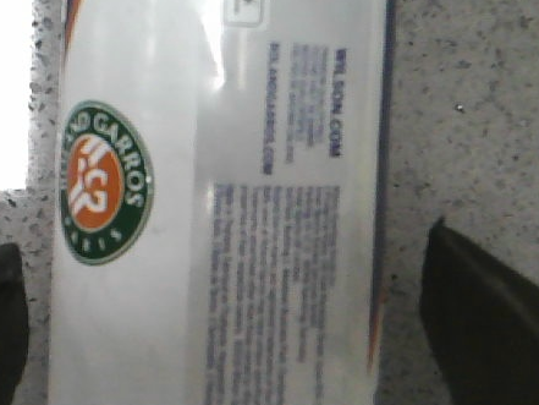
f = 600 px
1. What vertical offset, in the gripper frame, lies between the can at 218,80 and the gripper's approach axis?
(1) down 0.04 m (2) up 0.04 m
(2)
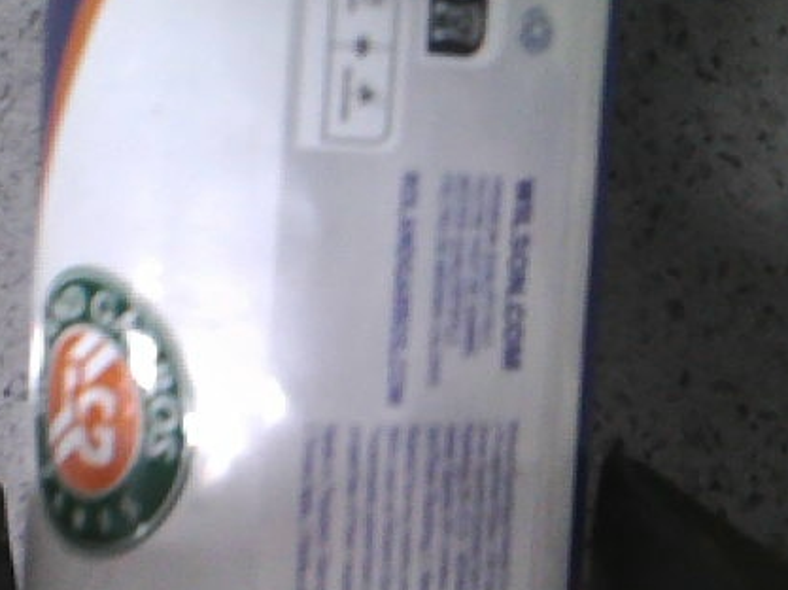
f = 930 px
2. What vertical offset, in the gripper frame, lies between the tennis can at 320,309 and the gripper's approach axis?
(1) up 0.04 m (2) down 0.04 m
(1)
